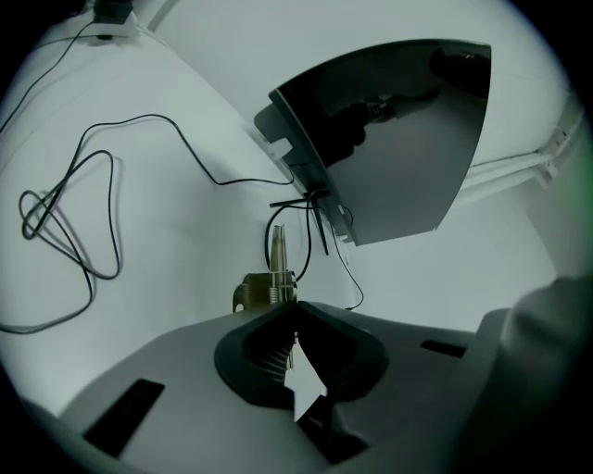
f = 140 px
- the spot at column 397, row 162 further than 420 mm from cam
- No
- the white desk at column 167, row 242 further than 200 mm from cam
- No
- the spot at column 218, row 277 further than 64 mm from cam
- Yes
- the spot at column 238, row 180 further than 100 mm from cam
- Yes
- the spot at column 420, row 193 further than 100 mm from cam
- Yes
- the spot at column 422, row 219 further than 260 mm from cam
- Yes
